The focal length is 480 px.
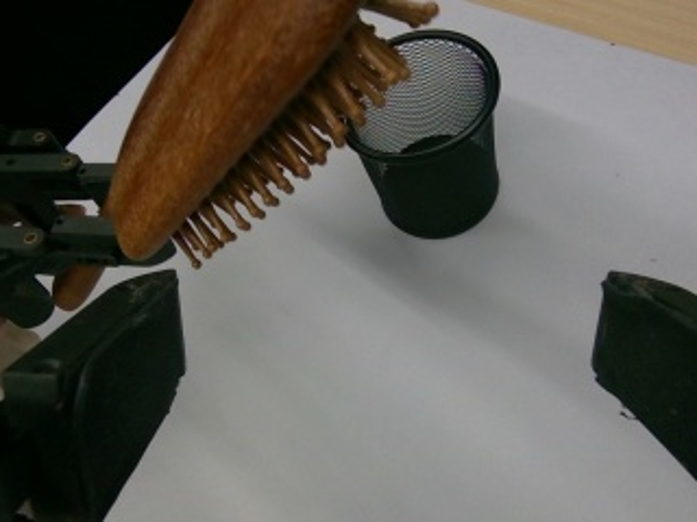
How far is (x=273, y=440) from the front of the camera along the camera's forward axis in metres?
0.302

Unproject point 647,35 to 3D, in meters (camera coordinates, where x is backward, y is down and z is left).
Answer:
(-0.358, -0.172, -0.228)

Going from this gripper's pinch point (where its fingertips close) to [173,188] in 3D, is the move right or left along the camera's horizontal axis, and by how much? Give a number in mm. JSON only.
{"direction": "left", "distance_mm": 54}

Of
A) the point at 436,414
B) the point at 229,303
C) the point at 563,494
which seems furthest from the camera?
the point at 229,303

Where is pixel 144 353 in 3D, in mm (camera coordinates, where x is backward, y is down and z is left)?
(-74, 15, 32)

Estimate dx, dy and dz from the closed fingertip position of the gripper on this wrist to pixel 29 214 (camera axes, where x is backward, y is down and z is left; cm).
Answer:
(-10.0, -2.8, 15.3)

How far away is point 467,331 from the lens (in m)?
0.291

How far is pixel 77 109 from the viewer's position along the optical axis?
1170 mm

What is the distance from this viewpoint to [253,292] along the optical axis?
35.1cm

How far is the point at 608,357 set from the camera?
0.294 ft

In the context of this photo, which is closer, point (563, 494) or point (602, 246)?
point (563, 494)

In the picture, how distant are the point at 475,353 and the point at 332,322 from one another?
0.096m

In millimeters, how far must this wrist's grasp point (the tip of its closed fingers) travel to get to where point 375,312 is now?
205

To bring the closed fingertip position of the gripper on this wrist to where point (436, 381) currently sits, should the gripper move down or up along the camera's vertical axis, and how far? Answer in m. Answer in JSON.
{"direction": "down", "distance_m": 0.066}

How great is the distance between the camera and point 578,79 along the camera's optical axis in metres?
0.338

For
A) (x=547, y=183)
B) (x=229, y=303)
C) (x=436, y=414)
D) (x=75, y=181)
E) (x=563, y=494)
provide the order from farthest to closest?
(x=229, y=303)
(x=547, y=183)
(x=436, y=414)
(x=563, y=494)
(x=75, y=181)

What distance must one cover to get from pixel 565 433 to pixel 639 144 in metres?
0.190

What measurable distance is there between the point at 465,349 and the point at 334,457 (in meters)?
0.103

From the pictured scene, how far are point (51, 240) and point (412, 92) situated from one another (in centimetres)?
22.1

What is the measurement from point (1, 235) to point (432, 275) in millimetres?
232

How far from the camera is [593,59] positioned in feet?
1.118

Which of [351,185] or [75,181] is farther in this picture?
[351,185]

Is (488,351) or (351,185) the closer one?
(488,351)

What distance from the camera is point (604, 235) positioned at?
289 mm

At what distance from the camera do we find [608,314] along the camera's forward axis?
0.088 meters

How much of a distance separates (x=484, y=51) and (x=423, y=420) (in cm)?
20.9

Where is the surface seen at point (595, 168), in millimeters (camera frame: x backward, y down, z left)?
(-307, -60, -161)
